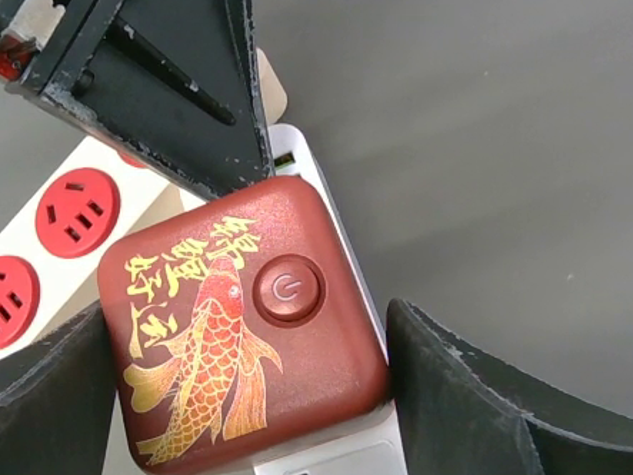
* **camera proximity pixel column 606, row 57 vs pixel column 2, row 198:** pixel column 606, row 57
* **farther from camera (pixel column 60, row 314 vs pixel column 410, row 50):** pixel column 410, row 50
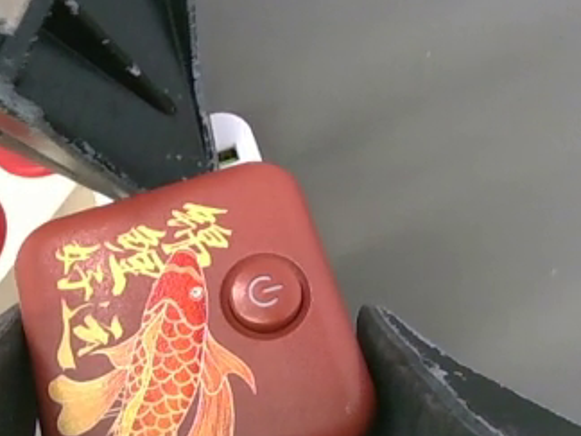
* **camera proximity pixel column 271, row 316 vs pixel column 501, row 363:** pixel column 271, row 316
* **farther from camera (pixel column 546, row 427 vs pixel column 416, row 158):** pixel column 416, row 158
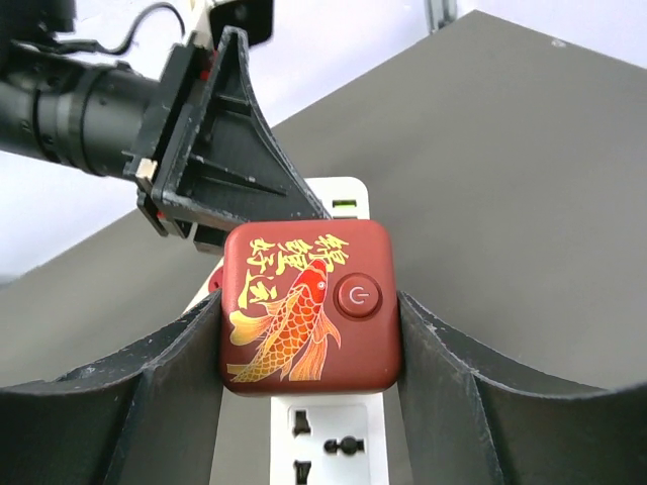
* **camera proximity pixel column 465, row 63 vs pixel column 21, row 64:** pixel column 21, row 64
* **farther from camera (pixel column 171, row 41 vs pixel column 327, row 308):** pixel column 171, row 41
